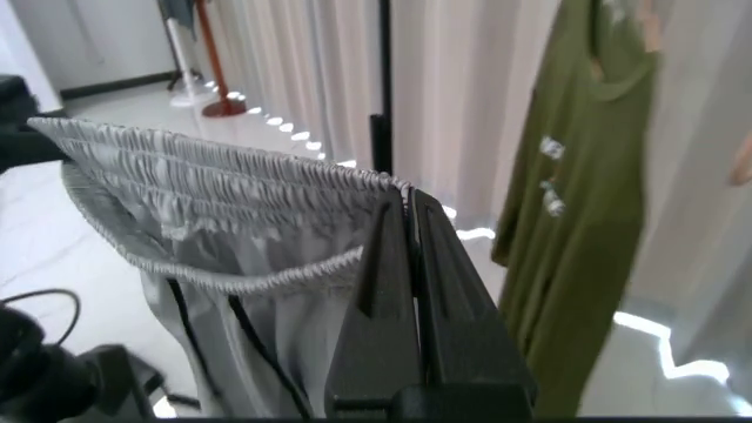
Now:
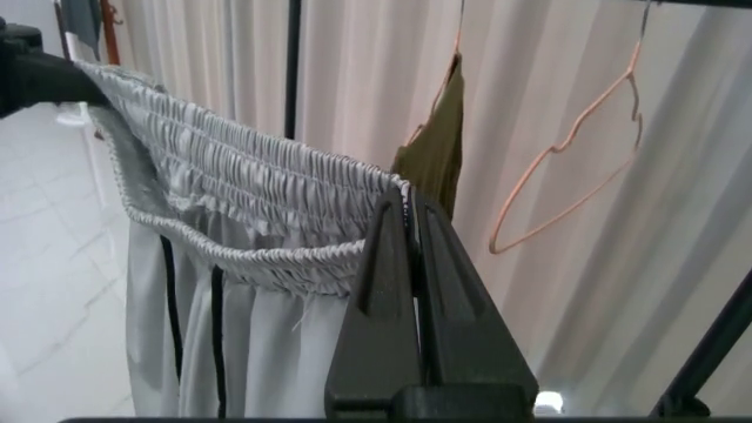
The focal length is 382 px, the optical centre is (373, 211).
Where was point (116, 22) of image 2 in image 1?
[206, 2]
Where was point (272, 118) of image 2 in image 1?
[358, 76]
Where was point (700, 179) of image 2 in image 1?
out of view
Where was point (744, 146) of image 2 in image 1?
out of view
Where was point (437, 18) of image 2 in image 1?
out of view
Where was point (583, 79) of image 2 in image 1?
out of view
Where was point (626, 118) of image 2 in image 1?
out of view
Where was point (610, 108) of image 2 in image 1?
out of view
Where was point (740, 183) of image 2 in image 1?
out of view
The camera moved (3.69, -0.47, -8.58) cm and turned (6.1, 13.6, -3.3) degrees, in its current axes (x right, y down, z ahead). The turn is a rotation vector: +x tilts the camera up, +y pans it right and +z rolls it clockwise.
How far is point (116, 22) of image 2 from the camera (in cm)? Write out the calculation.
In image 1: (206, 2)
Lens distortion: small
Without the rotation = (206, 2) rotated by (-6.1, -13.6, 3.3) degrees = (110, 15)
Parallax in y = 15 - 22 = -7 px, too small to triangulate
Depth ≈ 246.1 cm
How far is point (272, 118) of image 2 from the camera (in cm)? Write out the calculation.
In image 1: (358, 76)
Lens distortion: small
Without the rotation = (358, 76) rotated by (-6.1, -13.6, 3.3) degrees = (273, 113)
Parallax in y = 113 - 118 = -5 px, too small to triangulate
Depth ≈ 191.1 cm
